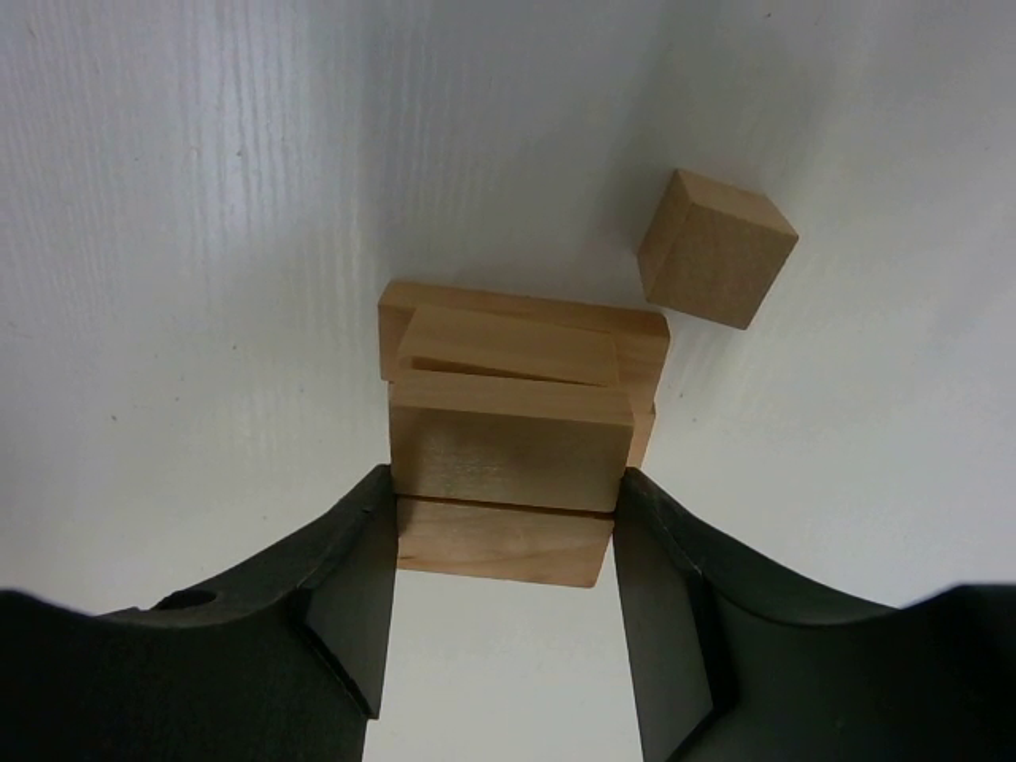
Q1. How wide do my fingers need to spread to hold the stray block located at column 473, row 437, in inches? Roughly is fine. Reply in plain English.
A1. About 1 inch, judging by the image.

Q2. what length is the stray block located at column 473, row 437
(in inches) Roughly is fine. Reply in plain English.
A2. It's 2 inches long.

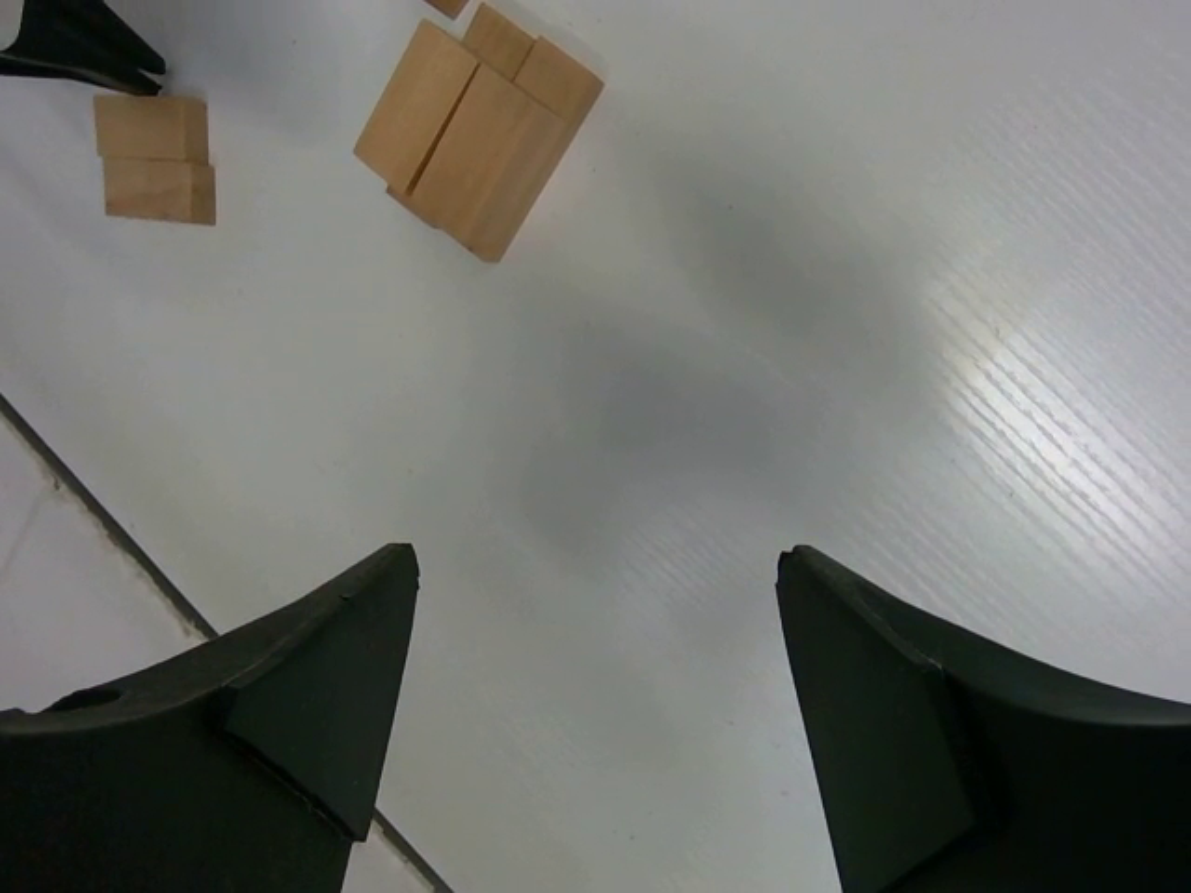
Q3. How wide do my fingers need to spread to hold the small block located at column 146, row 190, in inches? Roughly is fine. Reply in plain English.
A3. About 1 inch, judging by the image.

